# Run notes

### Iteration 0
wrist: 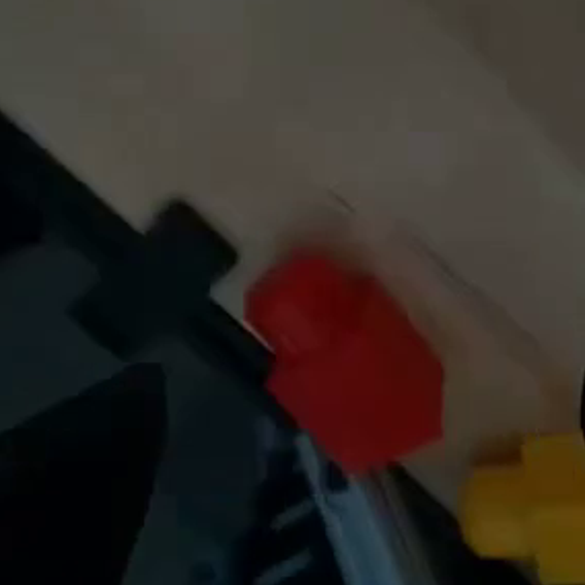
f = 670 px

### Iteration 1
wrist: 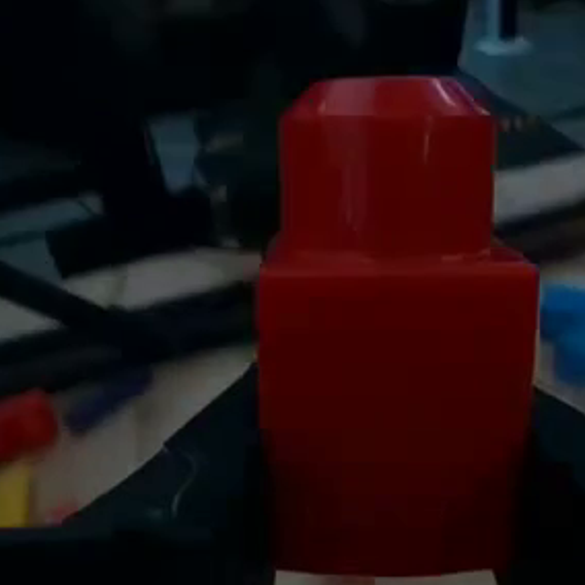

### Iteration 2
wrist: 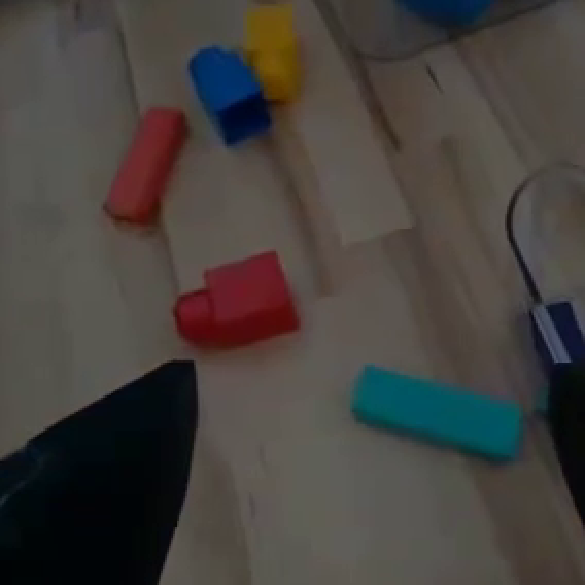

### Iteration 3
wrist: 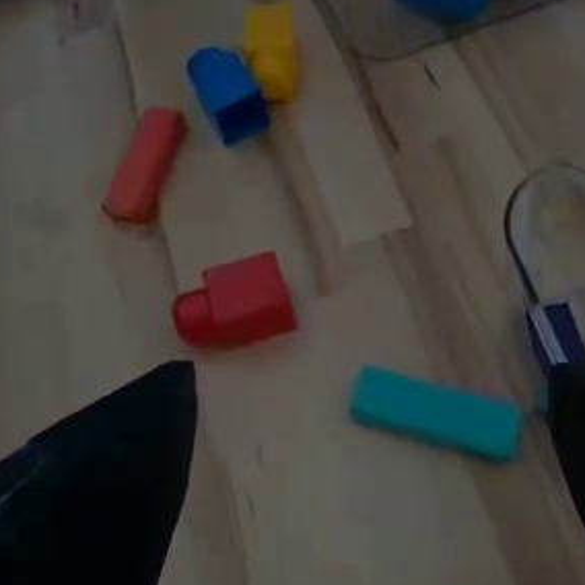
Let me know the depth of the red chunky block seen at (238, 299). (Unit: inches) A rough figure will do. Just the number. 13
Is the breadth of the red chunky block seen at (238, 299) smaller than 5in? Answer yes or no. yes
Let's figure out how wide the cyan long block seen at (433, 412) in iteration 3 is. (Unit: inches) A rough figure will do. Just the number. 1
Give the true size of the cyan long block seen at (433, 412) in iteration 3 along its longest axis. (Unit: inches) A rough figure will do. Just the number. 3
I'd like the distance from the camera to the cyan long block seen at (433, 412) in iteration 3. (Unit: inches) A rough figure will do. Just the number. 12
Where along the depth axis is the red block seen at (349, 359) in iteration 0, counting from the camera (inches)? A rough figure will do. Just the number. 7
